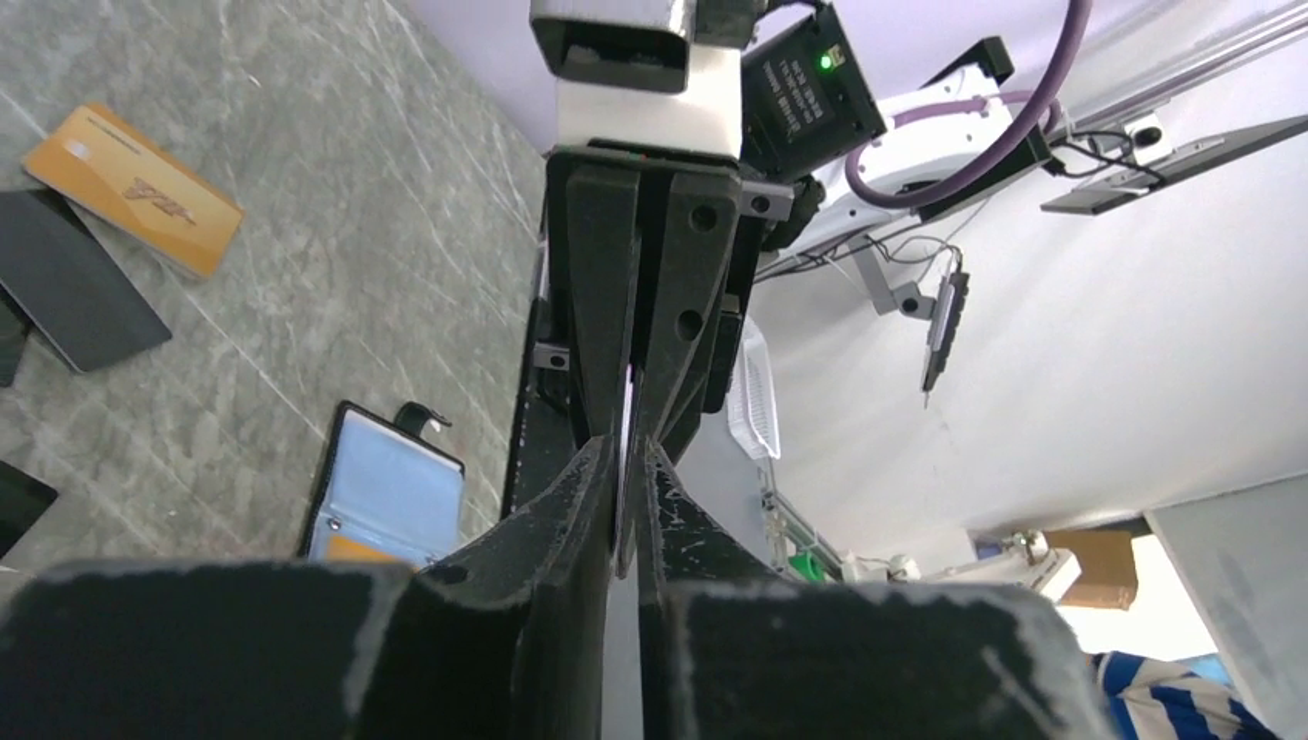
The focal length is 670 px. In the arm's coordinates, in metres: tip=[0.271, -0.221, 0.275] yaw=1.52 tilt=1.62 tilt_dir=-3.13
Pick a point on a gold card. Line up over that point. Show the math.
Gold card: pixel (97, 161)
Where the gripper would land: (93, 683)
Gap right in the image ≈ -0.122 m
Gap up in the image ≈ 0.214 m
Image right, in the arm's axes = (cos(yaw), sin(yaw)) = (cos(1.52), sin(1.52)) = (0.051, 0.999)
Image up, in the arm's axes = (-sin(yaw), cos(yaw)) = (-0.999, 0.051)
Move = gap right × image right + gap up × image up = -0.122 × (0.051, 0.999) + 0.214 × (-0.999, 0.051) = (-0.220, -0.111) m
Target = tip + move = (0.271, -0.221) + (-0.220, -0.111) = (0.051, -0.332) m
Length of the move = √((-0.220)² + (-0.111)²) = 0.246 m
Lined up before the move (within 0.02 m)? 0.246 ≥ 0.02, so no
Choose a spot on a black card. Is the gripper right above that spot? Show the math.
Black card: pixel (65, 284)
Where the gripper would land: (93, 683)
Gap right in the image ≈ -0.097 m
Gap up in the image ≈ 0.146 m
Image right, in the arm's axes = (cos(yaw), sin(yaw)) = (cos(1.52), sin(1.52)) = (0.051, 0.999)
Image up, in the arm's axes = (-sin(yaw), cos(yaw)) = (-0.999, 0.051)
Move = gap right × image right + gap up × image up = -0.097 × (0.051, 0.999) + 0.146 × (-0.999, 0.051) = (-0.151, -0.089) m
Target = tip + move = (0.271, -0.221) + (-0.151, -0.089) = (0.120, -0.310) m
Length of the move = √((-0.151)² + (-0.089)²) = 0.175 m
Lined up (within 0.02 m)? 0.175 ≥ 0.02, so no
